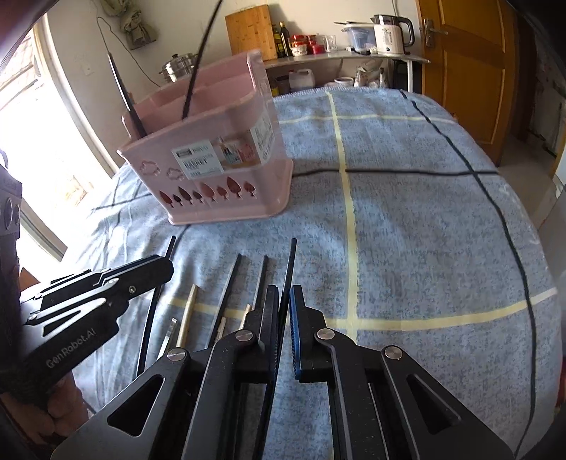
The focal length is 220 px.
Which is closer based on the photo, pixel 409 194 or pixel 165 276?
pixel 165 276

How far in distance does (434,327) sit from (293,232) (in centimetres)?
13.2

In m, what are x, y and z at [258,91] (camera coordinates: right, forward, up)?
(-0.018, 0.135, 0.109)

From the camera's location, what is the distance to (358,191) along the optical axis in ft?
0.628

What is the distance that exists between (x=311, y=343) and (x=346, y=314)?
0.064 meters

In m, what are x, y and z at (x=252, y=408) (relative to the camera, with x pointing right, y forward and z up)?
(-0.019, 0.106, -0.108)

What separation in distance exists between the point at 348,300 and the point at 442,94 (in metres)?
1.406

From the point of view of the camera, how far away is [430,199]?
0.165m

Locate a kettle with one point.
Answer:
(389, 34)

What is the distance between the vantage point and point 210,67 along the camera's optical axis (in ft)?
0.544

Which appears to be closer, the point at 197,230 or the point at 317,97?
the point at 197,230

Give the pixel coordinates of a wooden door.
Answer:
(470, 63)

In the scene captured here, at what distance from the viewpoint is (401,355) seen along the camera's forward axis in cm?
6.1

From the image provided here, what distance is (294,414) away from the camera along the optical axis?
99 mm

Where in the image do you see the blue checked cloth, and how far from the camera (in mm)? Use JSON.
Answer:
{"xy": [406, 230], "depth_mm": 153}

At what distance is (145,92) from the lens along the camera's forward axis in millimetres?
1116

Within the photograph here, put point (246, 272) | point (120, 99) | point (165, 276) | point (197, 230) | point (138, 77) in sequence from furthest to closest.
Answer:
point (138, 77) > point (120, 99) > point (197, 230) > point (246, 272) > point (165, 276)

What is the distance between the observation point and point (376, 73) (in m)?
0.978

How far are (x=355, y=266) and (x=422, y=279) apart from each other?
5.1 cm

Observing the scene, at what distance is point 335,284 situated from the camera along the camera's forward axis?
0.145 m
